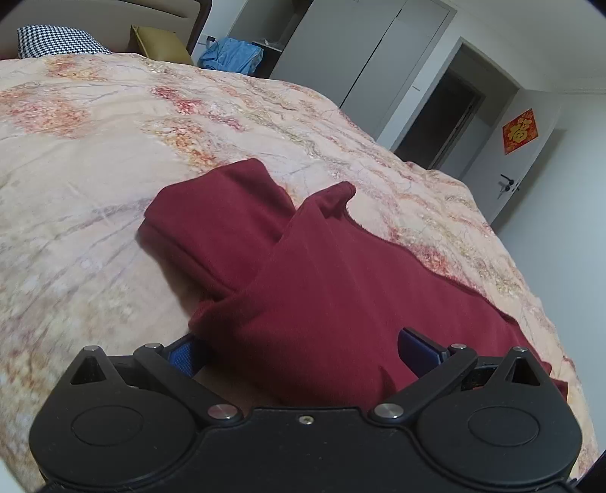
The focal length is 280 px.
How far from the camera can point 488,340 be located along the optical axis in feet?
0.905

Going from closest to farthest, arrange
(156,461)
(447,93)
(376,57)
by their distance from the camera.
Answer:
1. (156,461)
2. (376,57)
3. (447,93)

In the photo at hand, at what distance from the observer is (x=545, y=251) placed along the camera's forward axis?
1.578m

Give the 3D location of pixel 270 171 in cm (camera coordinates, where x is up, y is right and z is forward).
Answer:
(12.4, -5.2, 37.8)

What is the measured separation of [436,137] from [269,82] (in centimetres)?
350.2

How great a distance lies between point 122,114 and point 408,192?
2.354ft

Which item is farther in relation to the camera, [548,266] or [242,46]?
[242,46]

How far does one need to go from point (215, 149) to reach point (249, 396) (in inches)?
12.11

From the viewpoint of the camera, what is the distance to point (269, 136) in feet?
1.599

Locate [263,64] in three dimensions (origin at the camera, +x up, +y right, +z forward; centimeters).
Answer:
(212.4, -47.8, 251.0)

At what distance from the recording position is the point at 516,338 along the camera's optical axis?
12.22 inches

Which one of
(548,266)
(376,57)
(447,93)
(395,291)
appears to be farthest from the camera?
(447,93)

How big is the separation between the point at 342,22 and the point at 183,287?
3.084 meters

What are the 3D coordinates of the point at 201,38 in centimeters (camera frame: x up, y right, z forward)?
(193.7, -92.6, 176.8)

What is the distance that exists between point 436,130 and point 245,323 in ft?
15.208

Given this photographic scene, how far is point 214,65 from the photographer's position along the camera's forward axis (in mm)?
2005

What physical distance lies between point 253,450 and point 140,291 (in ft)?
0.406

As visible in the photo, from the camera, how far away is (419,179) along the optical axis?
110.1cm

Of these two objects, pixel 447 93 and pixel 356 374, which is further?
pixel 447 93

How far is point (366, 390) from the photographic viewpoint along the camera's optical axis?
12.4 centimetres

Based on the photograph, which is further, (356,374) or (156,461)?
(356,374)

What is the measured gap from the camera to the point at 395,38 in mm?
2045

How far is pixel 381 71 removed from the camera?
2264mm
